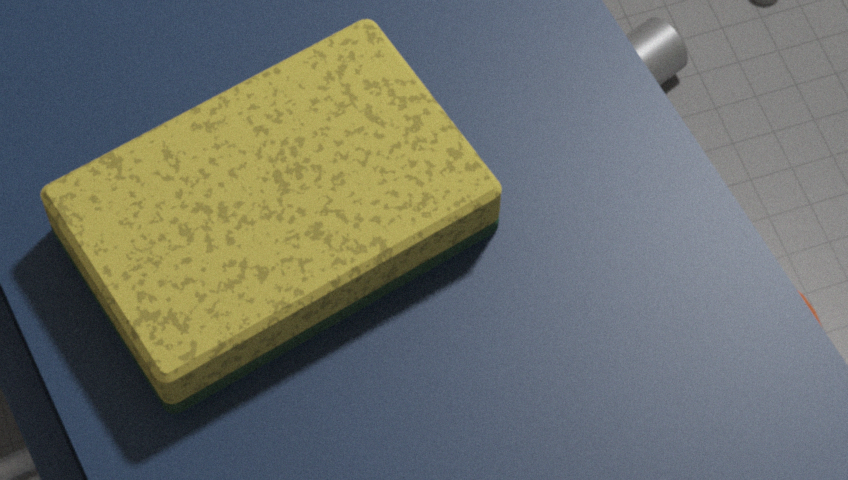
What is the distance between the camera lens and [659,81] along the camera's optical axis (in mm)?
1019

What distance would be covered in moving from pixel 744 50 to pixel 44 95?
0.55 meters

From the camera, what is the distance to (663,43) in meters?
1.01

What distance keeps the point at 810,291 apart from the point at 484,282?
0.46 meters

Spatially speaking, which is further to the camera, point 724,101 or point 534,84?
point 724,101

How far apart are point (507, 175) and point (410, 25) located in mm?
63

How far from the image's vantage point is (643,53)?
101.0 cm

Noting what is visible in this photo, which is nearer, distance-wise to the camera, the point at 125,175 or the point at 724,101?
the point at 125,175

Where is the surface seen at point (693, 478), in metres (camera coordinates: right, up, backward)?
(0.076, -0.067, -0.531)

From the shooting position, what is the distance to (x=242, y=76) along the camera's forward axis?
0.59m

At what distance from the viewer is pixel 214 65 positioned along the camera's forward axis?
0.60 metres

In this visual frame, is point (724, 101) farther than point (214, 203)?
Yes

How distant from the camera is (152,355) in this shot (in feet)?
1.71

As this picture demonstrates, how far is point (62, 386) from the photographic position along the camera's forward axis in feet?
1.78

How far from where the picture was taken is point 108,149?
1.906 feet

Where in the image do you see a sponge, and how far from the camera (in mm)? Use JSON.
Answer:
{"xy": [271, 212], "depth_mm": 543}

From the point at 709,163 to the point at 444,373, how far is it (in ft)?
0.35

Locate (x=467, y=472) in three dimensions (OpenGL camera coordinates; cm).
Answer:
(1.2, -6.5, -53.1)
